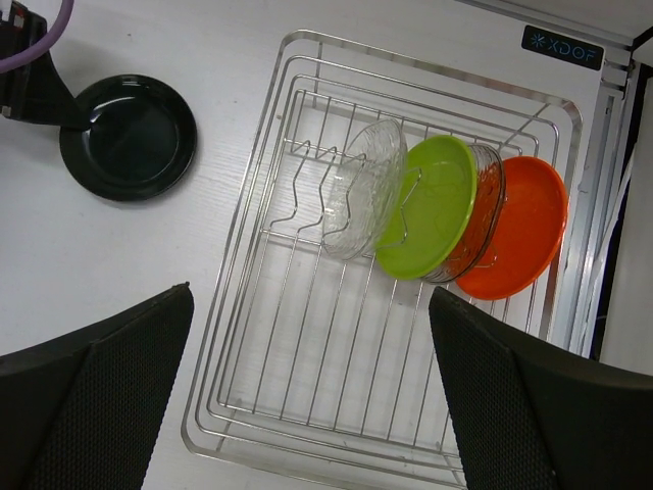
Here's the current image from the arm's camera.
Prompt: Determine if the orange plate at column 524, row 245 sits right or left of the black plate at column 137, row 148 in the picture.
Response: right

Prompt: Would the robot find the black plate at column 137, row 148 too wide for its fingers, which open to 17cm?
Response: nope

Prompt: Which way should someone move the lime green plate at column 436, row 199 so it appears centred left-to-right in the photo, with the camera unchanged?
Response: left

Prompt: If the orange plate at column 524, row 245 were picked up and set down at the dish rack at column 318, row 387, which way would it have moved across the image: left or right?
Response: left

